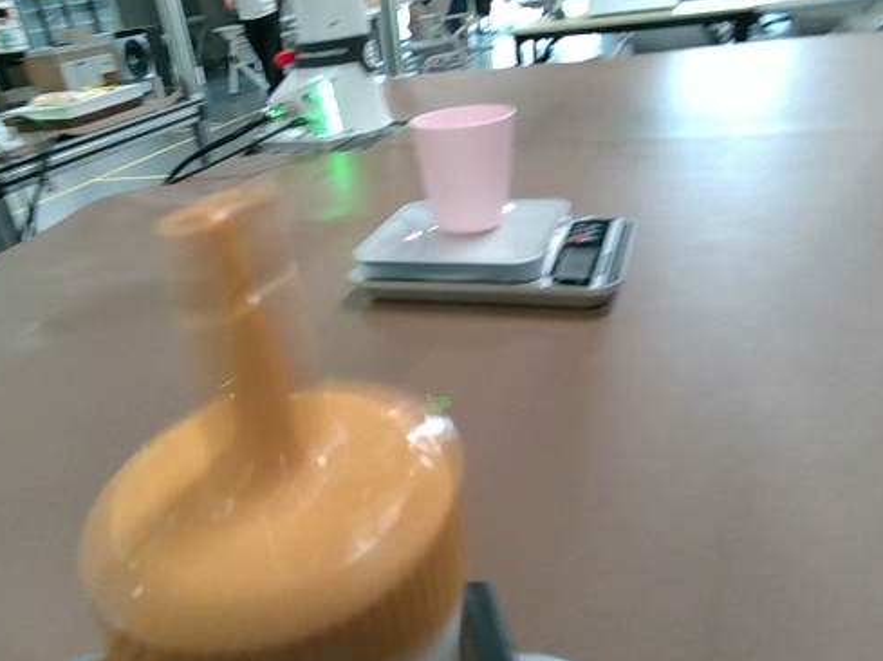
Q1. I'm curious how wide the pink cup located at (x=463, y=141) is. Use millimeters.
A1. Close to 67 mm.

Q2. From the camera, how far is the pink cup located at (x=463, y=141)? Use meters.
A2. The depth is 0.49 m.

